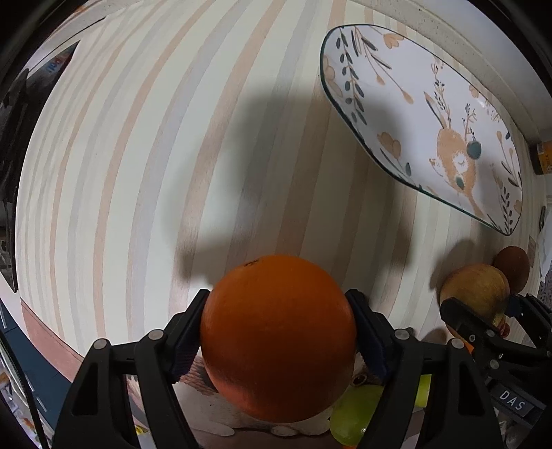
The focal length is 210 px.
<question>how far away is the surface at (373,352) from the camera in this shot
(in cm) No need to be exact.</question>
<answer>Its depth is about 7 centimetres.</answer>
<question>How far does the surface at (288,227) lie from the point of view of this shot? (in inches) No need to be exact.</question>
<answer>It's 5 inches away.</answer>
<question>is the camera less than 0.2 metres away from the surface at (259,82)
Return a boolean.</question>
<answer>true</answer>
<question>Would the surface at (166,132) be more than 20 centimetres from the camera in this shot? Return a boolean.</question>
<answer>false</answer>
